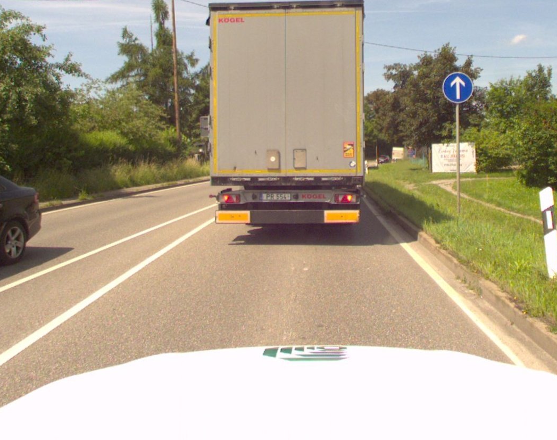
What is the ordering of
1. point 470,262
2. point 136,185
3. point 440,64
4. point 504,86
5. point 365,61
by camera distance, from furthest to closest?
point 504,86 > point 440,64 > point 136,185 > point 365,61 > point 470,262

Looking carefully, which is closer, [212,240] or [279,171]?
[279,171]

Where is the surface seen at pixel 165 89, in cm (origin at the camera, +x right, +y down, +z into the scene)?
(-941, -1078, 4236)

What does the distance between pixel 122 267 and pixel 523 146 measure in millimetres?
16741

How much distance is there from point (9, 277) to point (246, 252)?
10.6ft

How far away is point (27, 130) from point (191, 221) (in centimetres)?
1083

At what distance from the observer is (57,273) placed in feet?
22.9

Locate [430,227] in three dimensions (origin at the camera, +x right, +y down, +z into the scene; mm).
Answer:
(2483, 108, 8423)

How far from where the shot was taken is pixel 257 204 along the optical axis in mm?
9279

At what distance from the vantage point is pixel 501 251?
21.6 feet

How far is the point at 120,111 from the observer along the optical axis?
84.1 ft

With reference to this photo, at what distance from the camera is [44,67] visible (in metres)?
17.0

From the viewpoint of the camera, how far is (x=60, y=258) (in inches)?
312

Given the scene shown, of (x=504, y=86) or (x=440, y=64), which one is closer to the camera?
(x=440, y=64)

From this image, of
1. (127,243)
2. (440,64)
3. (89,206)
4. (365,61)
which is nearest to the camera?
(365,61)

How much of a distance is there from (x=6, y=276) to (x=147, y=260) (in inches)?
69.5

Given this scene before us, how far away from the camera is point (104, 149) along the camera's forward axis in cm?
2239

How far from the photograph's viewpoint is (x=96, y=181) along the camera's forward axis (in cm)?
2013

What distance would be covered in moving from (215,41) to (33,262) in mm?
4345

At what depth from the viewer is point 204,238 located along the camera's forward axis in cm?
945

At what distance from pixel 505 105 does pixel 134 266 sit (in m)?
63.8

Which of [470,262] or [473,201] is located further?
[473,201]

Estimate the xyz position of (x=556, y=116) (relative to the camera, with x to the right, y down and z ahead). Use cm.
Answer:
(972, -358, 1735)
